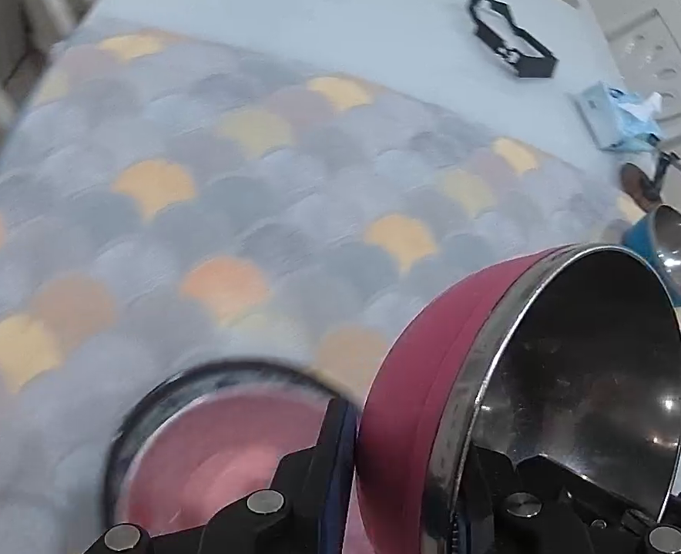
### Tell me: the spot at pixel [174, 462] or the spot at pixel [400, 480], which is nearer the camera?
The spot at pixel [400, 480].

### Which of the spot at pixel [182, 246] and the spot at pixel [289, 477] is at the front, depth-wise?
The spot at pixel [289, 477].

### camera to the spot at pixel [557, 257] distance pls
Roughly is fine.
Approx. 4 inches.

### Check whether the distance from the camera to the spot at pixel [547, 233] exceeds 25 inches. True or false?
False.

### Distance of the spot at pixel [444, 348] from the lens? Roughly is fine.
Approx. 4 inches.

### what is distance between the spot at pixel [400, 480] and the spot at pixel [547, 233]
Roughly is fine.
Approx. 15 inches.

### Please compute the straight-line distance between the spot at pixel [174, 462] and the spot at pixel [444, 348]. Roughly is fine.
Approx. 7 inches.

